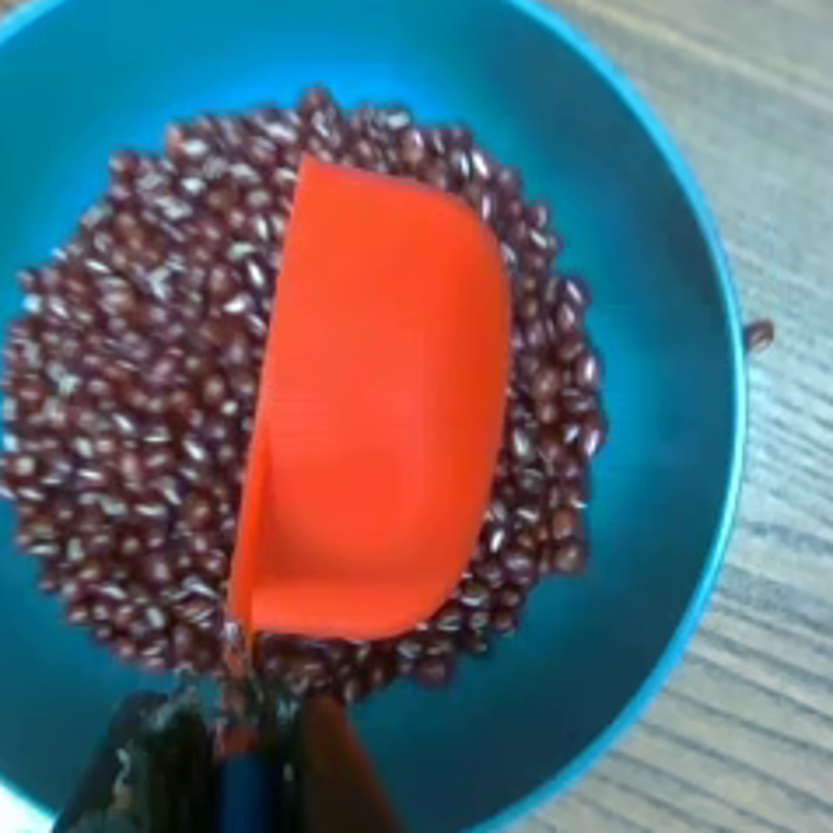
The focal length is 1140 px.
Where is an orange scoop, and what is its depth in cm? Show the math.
Pixel: (372, 449)
Endpoints: (343, 636), (416, 187)
Apparent span = √((416 - 343)² + (636 - 187)²) = 455 px
Actual span ≈ 5.4 cm
Depth = focal length · actual span / apparent span = 1140 · 5.4 / 455 = 13.5 cm
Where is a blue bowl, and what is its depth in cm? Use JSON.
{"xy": [211, 19], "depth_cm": 22.5}
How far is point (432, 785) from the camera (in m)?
0.21
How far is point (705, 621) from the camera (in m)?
0.28
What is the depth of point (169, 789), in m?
0.07
